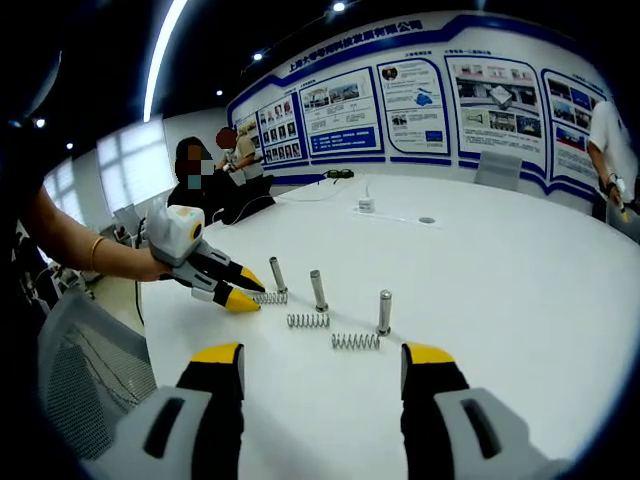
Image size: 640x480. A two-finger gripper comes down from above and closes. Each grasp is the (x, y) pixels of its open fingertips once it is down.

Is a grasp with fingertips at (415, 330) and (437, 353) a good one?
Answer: No

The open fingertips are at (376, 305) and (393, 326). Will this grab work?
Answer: Yes

